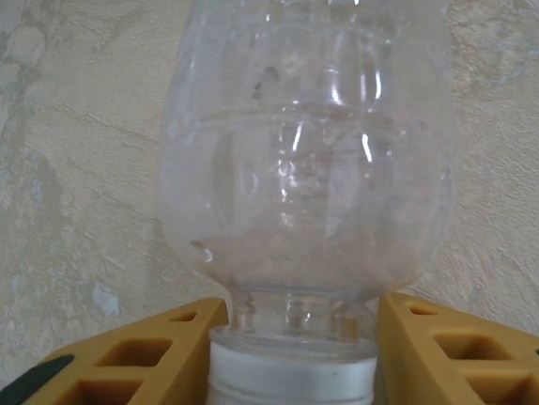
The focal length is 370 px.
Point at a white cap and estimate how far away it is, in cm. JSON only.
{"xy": [242, 377], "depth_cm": 6.4}
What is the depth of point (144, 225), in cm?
13.6
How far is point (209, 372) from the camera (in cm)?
6.8
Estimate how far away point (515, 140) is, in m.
0.098
